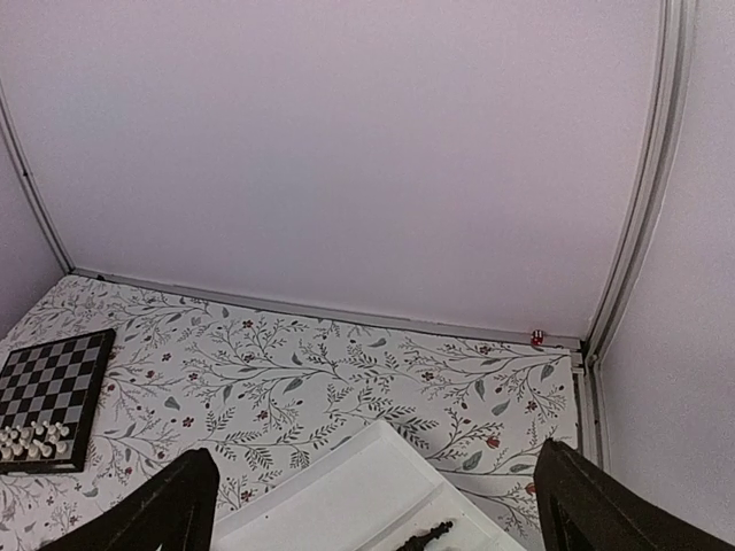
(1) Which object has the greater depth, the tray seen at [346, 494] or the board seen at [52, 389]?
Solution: the board
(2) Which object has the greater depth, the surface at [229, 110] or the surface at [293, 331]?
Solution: the surface at [293, 331]
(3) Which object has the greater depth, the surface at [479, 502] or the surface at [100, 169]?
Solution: the surface at [100, 169]
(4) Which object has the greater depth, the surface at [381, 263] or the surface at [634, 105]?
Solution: the surface at [381, 263]
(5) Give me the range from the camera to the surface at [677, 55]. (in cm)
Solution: 26.9 cm
